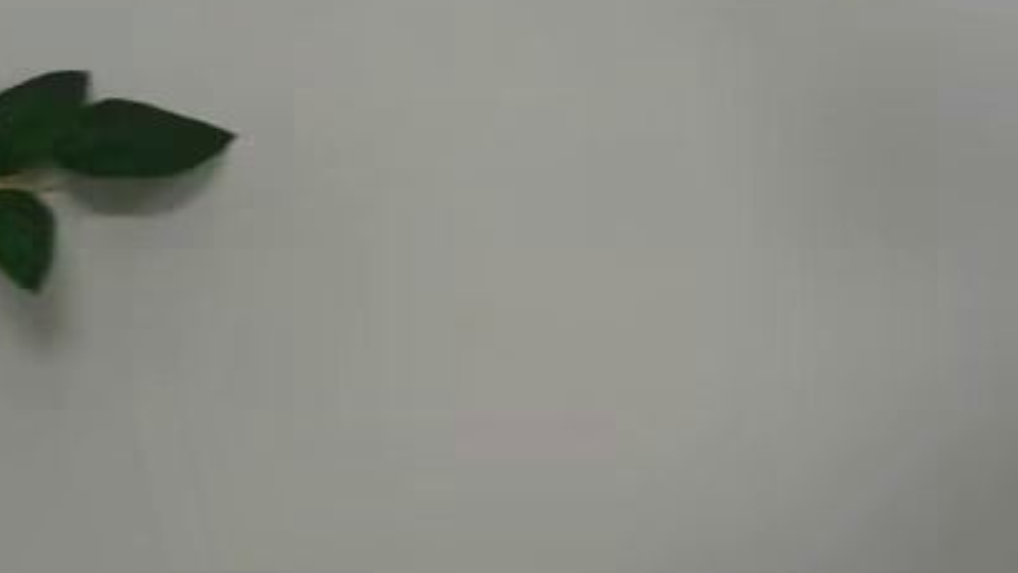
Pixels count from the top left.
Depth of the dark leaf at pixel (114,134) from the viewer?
15.1 inches
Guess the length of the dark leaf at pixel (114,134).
2.7 inches
